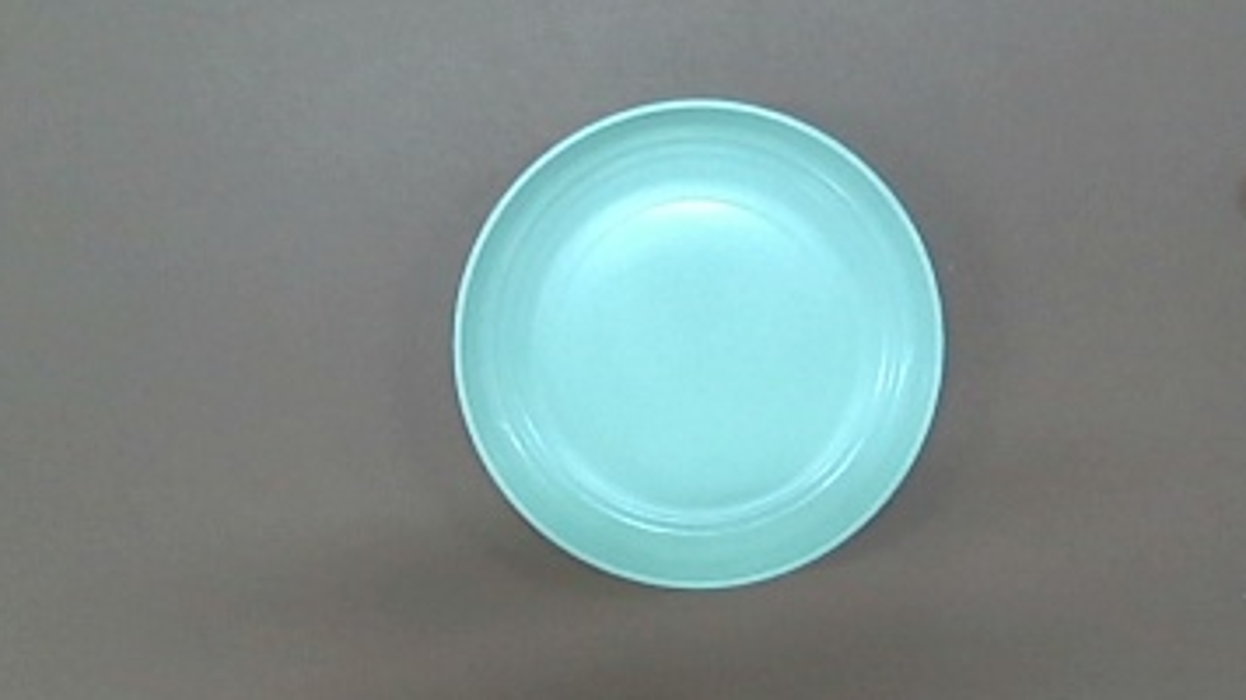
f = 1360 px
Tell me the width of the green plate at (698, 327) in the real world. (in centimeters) 19.6 cm
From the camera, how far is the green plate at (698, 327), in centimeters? Roughly 56.5 cm from the viewpoint.
